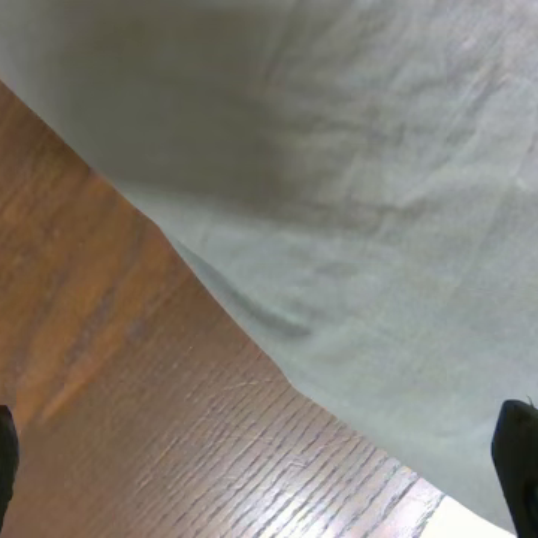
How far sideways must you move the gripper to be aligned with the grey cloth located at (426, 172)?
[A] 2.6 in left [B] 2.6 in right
B
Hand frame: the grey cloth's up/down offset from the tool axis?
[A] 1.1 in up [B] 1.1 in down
A
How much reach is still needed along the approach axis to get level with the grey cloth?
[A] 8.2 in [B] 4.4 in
B
